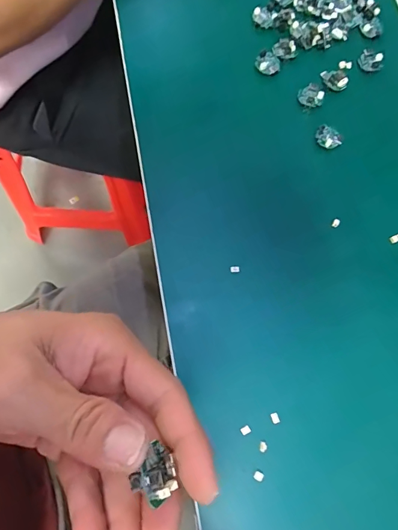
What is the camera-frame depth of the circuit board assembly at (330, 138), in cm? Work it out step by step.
Opposite edges: (314, 137), (341, 137)
Physical size across the line of sight ≈ 2.5 cm
Size in the image = 341 − 314 = 27 px
Focal length ≈ 400 px
Depth = focal length × physical size / size in the image = 400 × 2.5 / 27 = 37.0 cm
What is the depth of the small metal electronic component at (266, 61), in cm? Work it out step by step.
Opposite edges: (254, 63), (280, 63)
Physical size across the line of sight ≈ 2.5 cm
Size in the image = 280 − 254 = 26 px
Depth = focal length × physical size / size in the image = 400 × 2.5 / 26 = 38.5 cm
